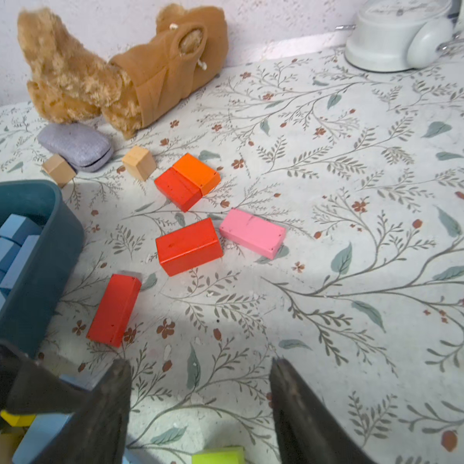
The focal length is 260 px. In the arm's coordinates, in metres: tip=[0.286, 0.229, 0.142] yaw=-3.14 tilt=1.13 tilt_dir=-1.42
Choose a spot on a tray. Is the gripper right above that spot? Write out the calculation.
Tray: pixel (61, 249)
Where the gripper would land: (251, 407)
Offset right in the picture ≈ -0.177 m
Offset up in the picture ≈ 0.127 m
Picture right, in the arm's axes = (cos(yaw), sin(yaw)) = (cos(-3.14), sin(-3.14)) = (-1.000, -0.002)
Picture up, in the arm's axes = (-sin(yaw), cos(yaw)) = (0.002, -1.000)
Move = offset right * picture right + offset up * picture up = -0.177 * (-1.000, -0.002) + 0.127 * (0.002, -1.000) = (0.177, -0.127) m
Goal = tip + move = (0.286, 0.229) + (0.177, -0.127) = (0.463, 0.102) m
Length of the move = sqrt(0.177^2 + (-0.127)^2) = 0.218 m
Lined up (within 0.02 m)? 0.218 >= 0.02, so no
